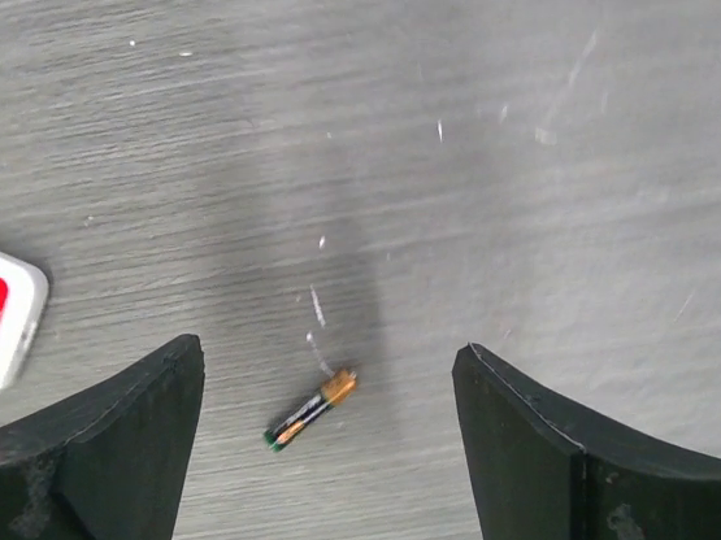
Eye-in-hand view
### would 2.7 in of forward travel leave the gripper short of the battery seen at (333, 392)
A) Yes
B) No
B

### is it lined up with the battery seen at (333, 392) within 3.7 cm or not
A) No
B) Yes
A

